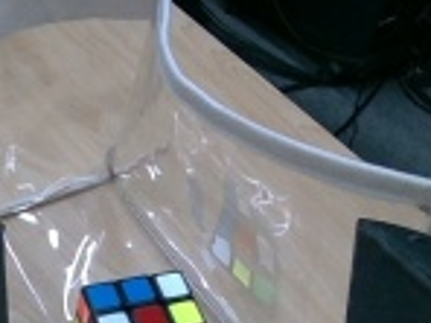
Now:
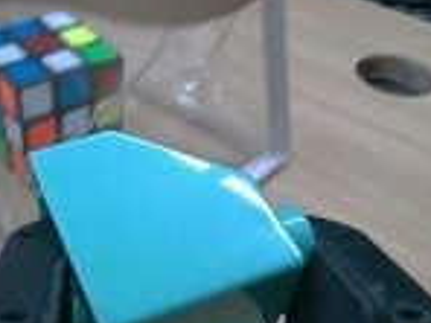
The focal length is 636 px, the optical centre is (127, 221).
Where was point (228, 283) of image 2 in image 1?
out of view
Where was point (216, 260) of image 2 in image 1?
out of view
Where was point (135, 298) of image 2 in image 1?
out of view
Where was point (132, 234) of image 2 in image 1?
out of view
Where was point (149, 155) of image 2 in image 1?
out of view
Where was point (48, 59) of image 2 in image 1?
out of view
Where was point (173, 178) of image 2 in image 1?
out of view
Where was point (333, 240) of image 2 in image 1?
on the gripper
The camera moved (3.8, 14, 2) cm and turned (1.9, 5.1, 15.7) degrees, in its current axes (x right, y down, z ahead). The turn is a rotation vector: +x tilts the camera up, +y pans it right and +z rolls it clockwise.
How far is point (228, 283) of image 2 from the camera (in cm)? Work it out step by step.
In image 1: out of view, so can't triangulate
Depth ≈ 8.6 cm
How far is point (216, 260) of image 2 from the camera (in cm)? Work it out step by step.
In image 1: out of view, so can't triangulate
Depth ≈ 8.8 cm
